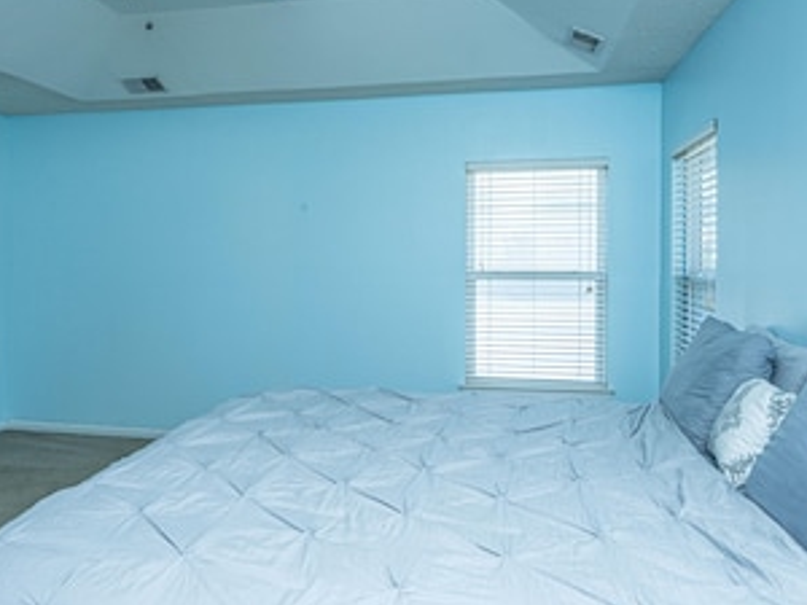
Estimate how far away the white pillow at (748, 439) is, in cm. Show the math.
Edges: (777, 386), (722, 475)
Real span ≈ 28.2 cm
Apparent span = √((777 − 722)² + (475 − 386)²) = 105 px
Focal length ≈ 710 px
Depth = focal length × real span ÷ apparent span = 710 × 28.2 ÷ 105 = 190.7 cm
